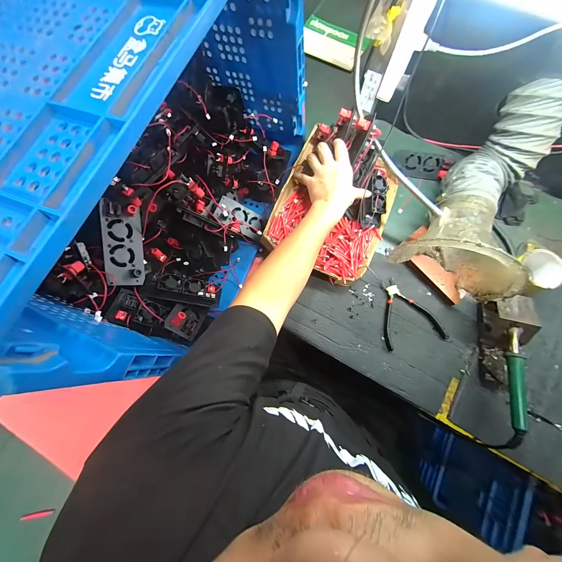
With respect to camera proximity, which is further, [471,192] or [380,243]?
[380,243]

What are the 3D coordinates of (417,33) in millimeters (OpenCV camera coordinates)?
(257, -467, 475)

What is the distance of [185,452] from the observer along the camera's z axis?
18.3 centimetres

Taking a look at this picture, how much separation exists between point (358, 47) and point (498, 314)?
0.563 m

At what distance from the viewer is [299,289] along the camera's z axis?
42.6cm

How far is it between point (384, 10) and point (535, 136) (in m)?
0.364

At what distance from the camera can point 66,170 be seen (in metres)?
0.190

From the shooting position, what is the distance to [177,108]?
0.477 m

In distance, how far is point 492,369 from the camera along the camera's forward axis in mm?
490

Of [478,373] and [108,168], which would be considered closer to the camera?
[108,168]

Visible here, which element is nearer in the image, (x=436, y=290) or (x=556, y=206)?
(x=436, y=290)

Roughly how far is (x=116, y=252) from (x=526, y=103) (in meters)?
0.781

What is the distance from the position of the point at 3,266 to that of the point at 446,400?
2.165 ft

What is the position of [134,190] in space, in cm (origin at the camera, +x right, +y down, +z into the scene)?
(-23.4, -14.5, 40.3)

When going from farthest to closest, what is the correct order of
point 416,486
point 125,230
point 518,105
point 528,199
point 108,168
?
point 416,486 > point 528,199 > point 518,105 > point 125,230 > point 108,168

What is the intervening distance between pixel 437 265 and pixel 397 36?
45.0cm

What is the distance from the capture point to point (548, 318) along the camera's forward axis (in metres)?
0.561

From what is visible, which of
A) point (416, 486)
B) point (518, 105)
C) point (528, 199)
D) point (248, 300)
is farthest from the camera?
point (416, 486)

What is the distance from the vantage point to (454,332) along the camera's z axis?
1.740 feet

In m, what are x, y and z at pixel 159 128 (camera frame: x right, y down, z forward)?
(-0.226, -0.284, 0.469)

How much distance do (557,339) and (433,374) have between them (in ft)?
0.935

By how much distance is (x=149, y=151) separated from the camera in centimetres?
41.6

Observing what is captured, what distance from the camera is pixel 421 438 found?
0.917m
